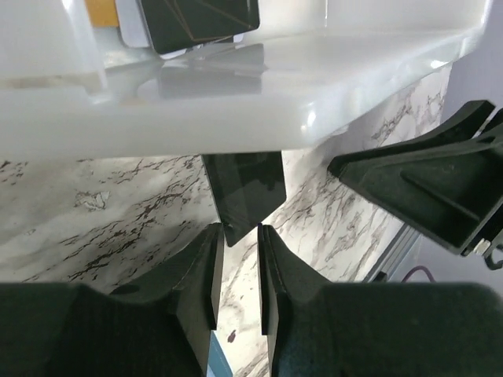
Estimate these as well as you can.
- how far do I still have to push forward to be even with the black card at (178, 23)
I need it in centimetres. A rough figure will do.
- 3 centimetres
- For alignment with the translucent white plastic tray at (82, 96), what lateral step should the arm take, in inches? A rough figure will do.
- left by 1 inch
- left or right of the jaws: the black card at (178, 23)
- left
